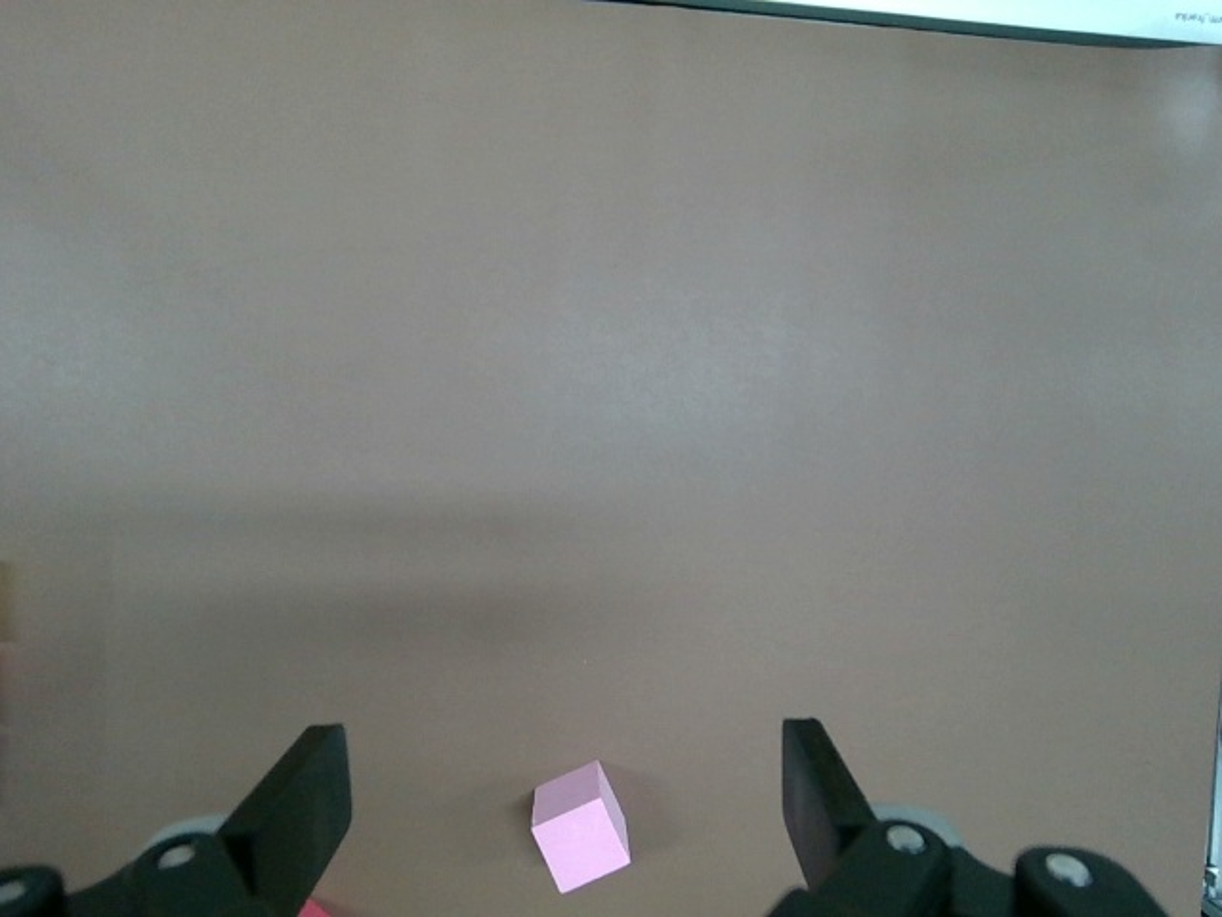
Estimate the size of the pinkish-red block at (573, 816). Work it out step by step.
Actual span ≈ 8.2 cm
Edge pixels: (557, 778), (600, 875)
Span in the image = √((600 − 557)² + (875 − 778)²) = 106 px
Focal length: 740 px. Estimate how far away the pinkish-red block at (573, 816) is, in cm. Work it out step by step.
Distance from the camera = focal length × actual span ÷ span in the image = 740 × 8.2 ÷ 106 = 57.2 cm
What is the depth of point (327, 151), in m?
0.592
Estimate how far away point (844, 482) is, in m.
0.636
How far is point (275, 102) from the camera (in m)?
0.587
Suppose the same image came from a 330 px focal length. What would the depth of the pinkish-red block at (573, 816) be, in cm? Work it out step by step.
Distance from the camera = focal length × actual span ÷ span in the image = 330 × 8.2 ÷ 106 = 25.5 cm
